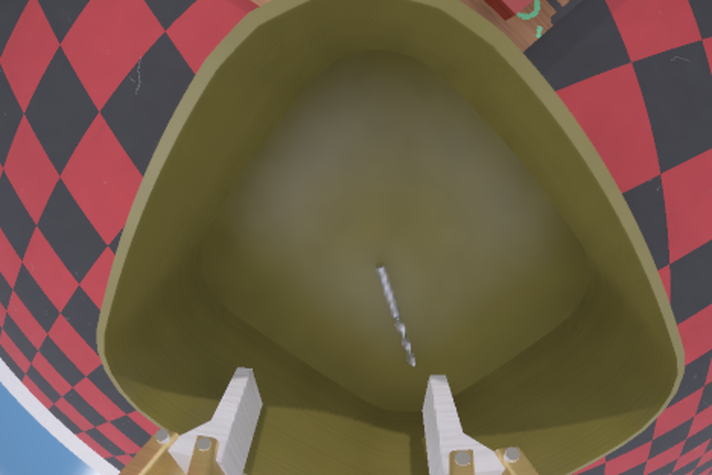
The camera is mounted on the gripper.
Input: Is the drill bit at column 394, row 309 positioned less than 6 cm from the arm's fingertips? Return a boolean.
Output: true
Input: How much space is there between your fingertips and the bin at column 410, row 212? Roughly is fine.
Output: 7 cm
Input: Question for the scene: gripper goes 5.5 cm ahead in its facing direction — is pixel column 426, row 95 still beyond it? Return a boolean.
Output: false
